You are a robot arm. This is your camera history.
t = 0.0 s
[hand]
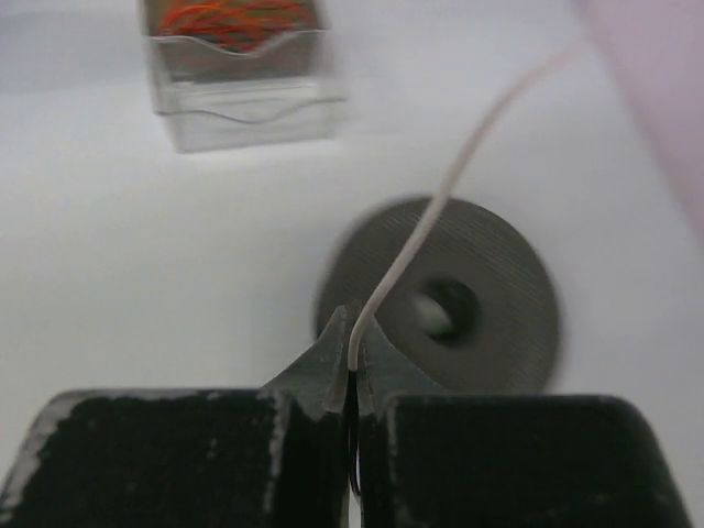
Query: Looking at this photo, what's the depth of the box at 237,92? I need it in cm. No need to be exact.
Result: 44
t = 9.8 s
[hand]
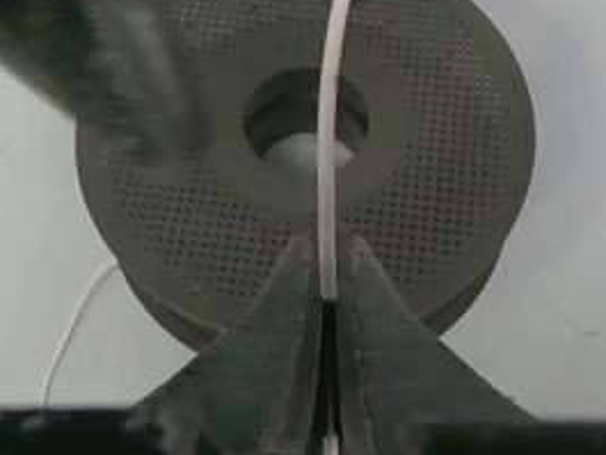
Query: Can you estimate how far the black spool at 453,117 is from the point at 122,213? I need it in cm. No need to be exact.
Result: 15
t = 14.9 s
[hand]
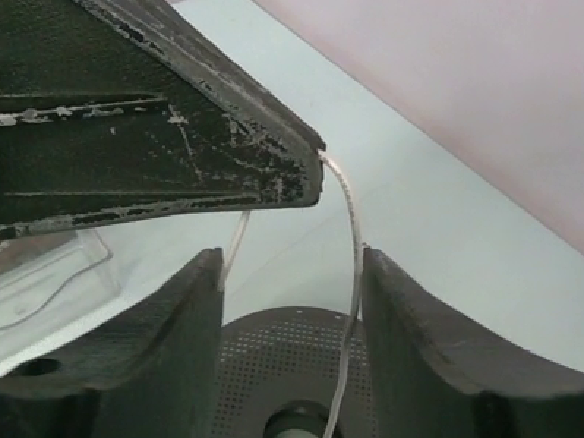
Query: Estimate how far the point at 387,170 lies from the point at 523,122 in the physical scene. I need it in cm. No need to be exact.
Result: 15
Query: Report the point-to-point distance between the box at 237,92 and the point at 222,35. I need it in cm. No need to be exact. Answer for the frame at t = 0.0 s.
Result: 5
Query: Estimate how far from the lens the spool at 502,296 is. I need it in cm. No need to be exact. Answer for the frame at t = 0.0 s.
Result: 35
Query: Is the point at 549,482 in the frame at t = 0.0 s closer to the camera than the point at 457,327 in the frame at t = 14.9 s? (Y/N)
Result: Y.
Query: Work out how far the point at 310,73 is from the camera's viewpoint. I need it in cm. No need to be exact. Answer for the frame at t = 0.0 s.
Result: 45
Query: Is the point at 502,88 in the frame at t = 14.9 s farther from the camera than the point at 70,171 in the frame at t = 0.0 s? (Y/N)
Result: Y.
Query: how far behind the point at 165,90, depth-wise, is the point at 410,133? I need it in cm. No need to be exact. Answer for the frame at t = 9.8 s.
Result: 27
